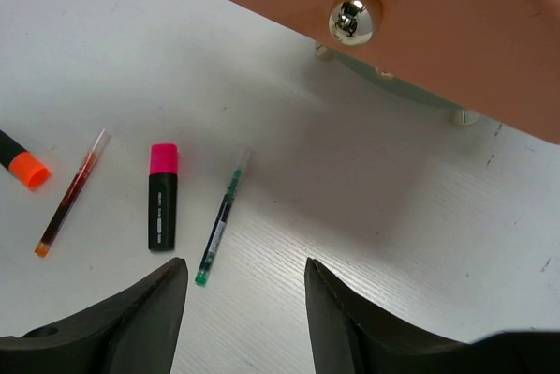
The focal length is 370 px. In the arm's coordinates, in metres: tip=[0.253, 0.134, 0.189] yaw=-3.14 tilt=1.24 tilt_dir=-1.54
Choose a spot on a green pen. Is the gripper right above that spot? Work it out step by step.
Green pen: at (209, 256)
Going straight down, the gripper lands at: (272, 316)
Error right in the image ≈ -0.055 m
Error up in the image ≈ 0.052 m
Image right, in the arm's axes = (cos(yaw), sin(yaw)) = (cos(-3.14), sin(-3.14)) = (-1.000, -0.002)
Image up, in the arm's axes = (-sin(yaw), cos(yaw)) = (0.002, -1.000)
Move = error right * image right + error up * image up = -0.055 * (-1.000, -0.002) + 0.052 * (0.002, -1.000) = (0.055, -0.052) m
Target = tip + move = (0.253, 0.134) + (0.055, -0.052) = (0.308, 0.082) m
Length of the move = sqrt(0.055^2 + (-0.052)^2) = 0.076 m
Lined up (within 0.02 m)? 0.076 >= 0.02, so no
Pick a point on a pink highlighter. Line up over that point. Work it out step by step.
Pink highlighter: at (163, 153)
Going straight down, the gripper lands at: (272, 316)
Error right in the image ≈ -0.104 m
Error up in the image ≈ 0.153 m
Image right, in the arm's axes = (cos(yaw), sin(yaw)) = (cos(-3.14), sin(-3.14)) = (-1.000, -0.002)
Image up, in the arm's axes = (-sin(yaw), cos(yaw)) = (0.002, -1.000)
Move = error right * image right + error up * image up = -0.104 * (-1.000, -0.002) + 0.153 * (0.002, -1.000) = (0.104, -0.153) m
Target = tip + move = (0.253, 0.134) + (0.104, -0.153) = (0.357, -0.019) m
Length of the move = sqrt(0.104^2 + (-0.153)^2) = 0.185 m
Lined up before the move (within 0.02 m)? 0.185 >= 0.02, so no
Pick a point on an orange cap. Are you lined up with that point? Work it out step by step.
Orange cap: at (26, 167)
Going straight down, the gripper lands at: (272, 316)
Error right in the image ≈ -0.246 m
Error up in the image ≈ 0.145 m
Image right, in the arm's axes = (cos(yaw), sin(yaw)) = (cos(-3.14), sin(-3.14)) = (-1.000, -0.002)
Image up, in the arm's axes = (-sin(yaw), cos(yaw)) = (0.002, -1.000)
Move = error right * image right + error up * image up = -0.246 * (-1.000, -0.002) + 0.145 * (0.002, -1.000) = (0.246, -0.145) m
Target = tip + move = (0.253, 0.134) + (0.246, -0.145) = (0.499, -0.011) m
Length of the move = sqrt(0.246^2 + (-0.145)^2) = 0.286 m
Lined up (within 0.02 m)? 0.286 >= 0.02, so no
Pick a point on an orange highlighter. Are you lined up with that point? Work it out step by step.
Orange highlighter: at (7, 151)
Going straight down, the gripper lands at: (272, 316)
Error right in the image ≈ -0.272 m
Error up in the image ≈ 0.164 m
Image right, in the arm's axes = (cos(yaw), sin(yaw)) = (cos(-3.14), sin(-3.14)) = (-1.000, -0.002)
Image up, in the arm's axes = (-sin(yaw), cos(yaw)) = (0.002, -1.000)
Move = error right * image right + error up * image up = -0.272 * (-1.000, -0.002) + 0.164 * (0.002, -1.000) = (0.272, -0.163) m
Target = tip + move = (0.253, 0.134) + (0.272, -0.163) = (0.525, -0.029) m
Length of the move = sqrt(0.272^2 + (-0.163)^2) = 0.317 m
Lined up (within 0.02 m)? 0.317 >= 0.02, so no
